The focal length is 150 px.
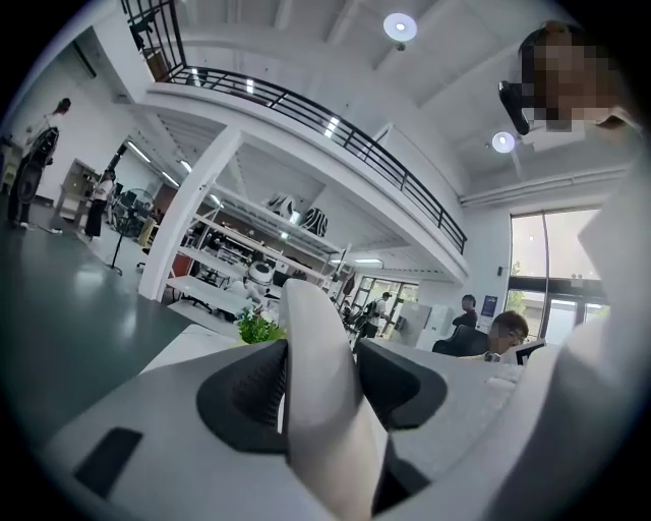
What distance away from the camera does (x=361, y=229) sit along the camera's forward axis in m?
3.42

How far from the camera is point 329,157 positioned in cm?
179.4

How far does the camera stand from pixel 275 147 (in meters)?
1.61

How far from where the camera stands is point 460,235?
10.517 feet

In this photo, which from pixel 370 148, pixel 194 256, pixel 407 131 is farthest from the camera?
pixel 407 131

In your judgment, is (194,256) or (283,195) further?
(283,195)

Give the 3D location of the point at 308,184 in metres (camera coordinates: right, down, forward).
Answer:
(-0.263, -1.414, 2.624)

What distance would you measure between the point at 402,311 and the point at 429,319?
75.9 centimetres

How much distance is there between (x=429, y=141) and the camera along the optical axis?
9.121 ft

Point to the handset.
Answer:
[310,337]

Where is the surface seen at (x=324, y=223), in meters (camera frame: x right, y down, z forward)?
(0.025, -0.511, 1.992)

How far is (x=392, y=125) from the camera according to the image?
2.62 meters

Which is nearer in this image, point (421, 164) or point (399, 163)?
point (399, 163)

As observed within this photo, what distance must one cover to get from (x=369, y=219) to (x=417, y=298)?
2766mm

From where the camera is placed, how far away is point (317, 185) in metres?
2.55

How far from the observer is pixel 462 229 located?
10.971ft

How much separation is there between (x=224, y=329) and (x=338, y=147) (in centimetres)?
299.3

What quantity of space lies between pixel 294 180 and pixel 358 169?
1326mm
